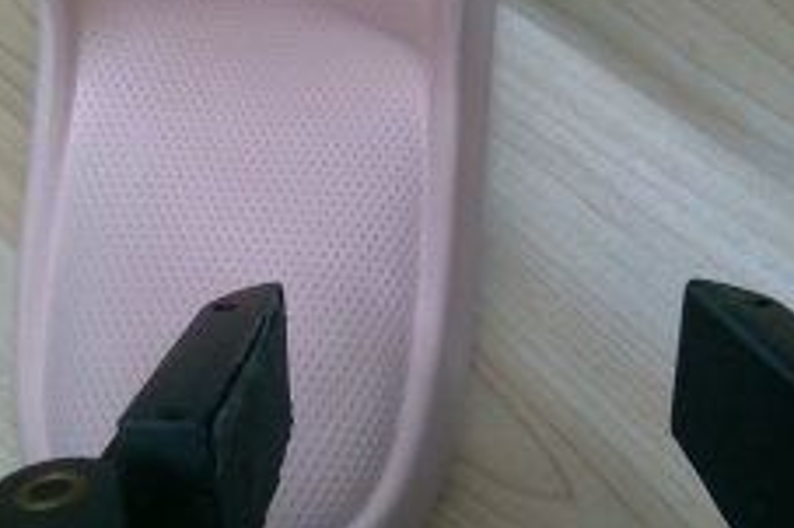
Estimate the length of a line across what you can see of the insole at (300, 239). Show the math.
True size ≈ 8.9 cm
Edge pixels: (22, 239), (480, 239)
Size in the image = 480 − 22 = 458 px
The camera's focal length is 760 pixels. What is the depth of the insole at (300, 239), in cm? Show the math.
Depth = focal length × true size ÷ size in the image = 760 × 8.9 ÷ 458 = 14.8 cm
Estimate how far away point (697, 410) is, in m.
0.096
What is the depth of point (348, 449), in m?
0.135
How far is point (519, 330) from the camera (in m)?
0.168
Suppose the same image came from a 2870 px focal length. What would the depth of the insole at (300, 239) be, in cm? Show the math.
Depth = focal length × true size ÷ size in the image = 2870 × 8.9 ÷ 458 = 55.8 cm
